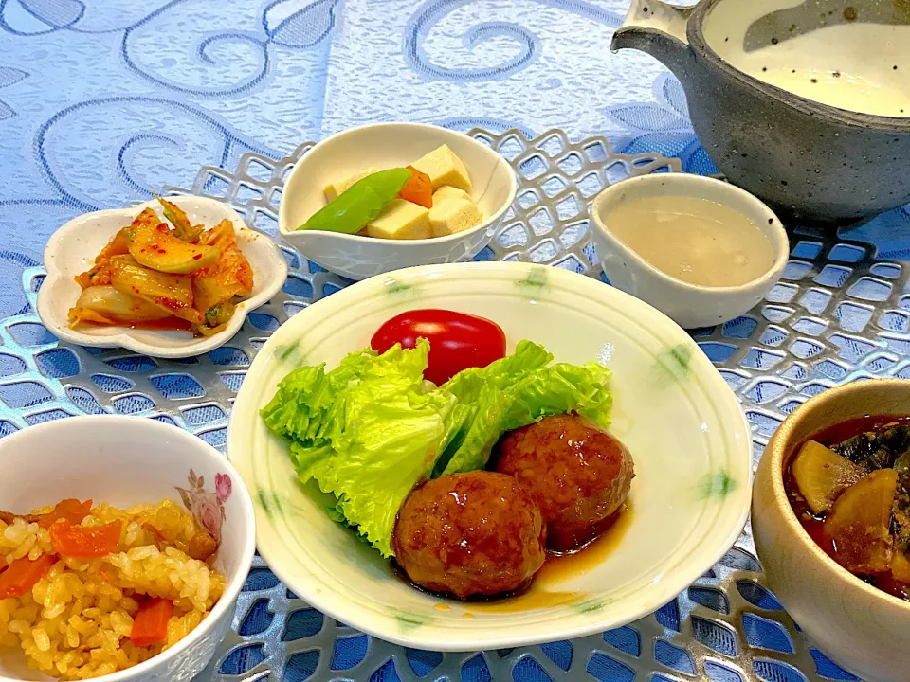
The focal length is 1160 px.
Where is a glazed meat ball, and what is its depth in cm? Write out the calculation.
Location: (469, 535)
Edges: (393, 533), (545, 535)
Apparent size = sqrt((545 - 393)^2 + (535 - 533)^2) = 152 px
Real size ≈ 5.2 cm
Depth = focal length * real size / apparent size = 1160 * 5.2 / 152 = 39.7 cm
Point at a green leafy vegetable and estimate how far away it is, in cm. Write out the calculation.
Location: (415, 421)
Edges: (290, 450), (609, 376)
Apparent size = sqrt((609 - 290)^2 + (450 - 376)^2) = 327 px
Real size ≈ 12.2 cm
Depth = focal length * real size / apparent size = 1160 * 12.2 / 327 = 43.3 cm
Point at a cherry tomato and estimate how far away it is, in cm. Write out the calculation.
Location: (444, 340)
Edges: (373, 334), (504, 348)
Apparent size = sqrt((504 - 373)^2 + (348 - 334)^2) = 132 px
Real size ≈ 5.3 cm
Depth = focal length * real size / apparent size = 1160 * 5.3 / 132 = 46.6 cm
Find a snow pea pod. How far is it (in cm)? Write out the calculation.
Location: (359, 203)
Edges: (298, 228), (410, 171)
Apparent size = sqrt((410 - 298)^2 + (228 - 171)^2) = 126 px
Real size ≈ 5.9 cm
Depth = focal length * real size / apparent size = 1160 * 5.9 / 126 = 54.3 cm
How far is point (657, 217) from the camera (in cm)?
55.5
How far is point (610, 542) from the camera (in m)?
0.428
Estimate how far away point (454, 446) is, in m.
0.445
